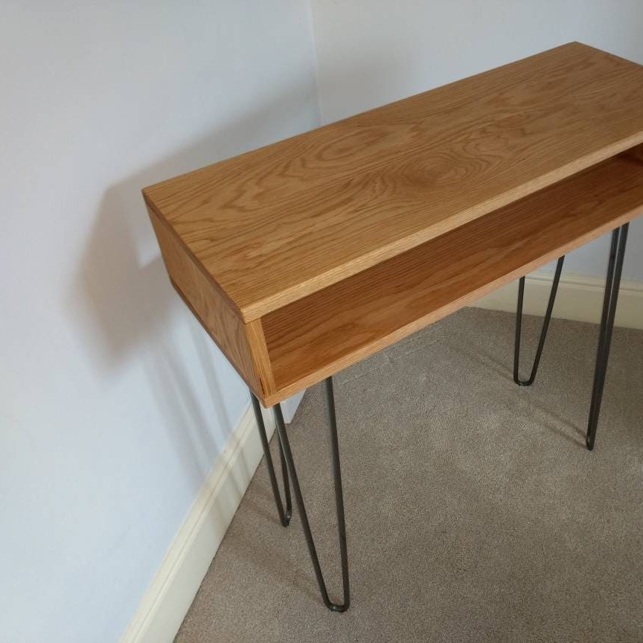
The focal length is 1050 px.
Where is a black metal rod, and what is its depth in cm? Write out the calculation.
Pixel: (337, 502)
Opposite edges: (325, 381), (336, 610)
Size in pixels = √((336 − 325)² + (610 − 381)²) = 229 px
Physical size ≈ 40.2 cm
Distance from the camera = focal length × physical size / size in pixels = 1050 × 40.2 / 229 = 184.3 cm
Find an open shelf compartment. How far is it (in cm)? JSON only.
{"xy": [474, 260], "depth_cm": 175.6}
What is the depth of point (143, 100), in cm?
168.3
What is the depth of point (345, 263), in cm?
147.3
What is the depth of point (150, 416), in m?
1.878
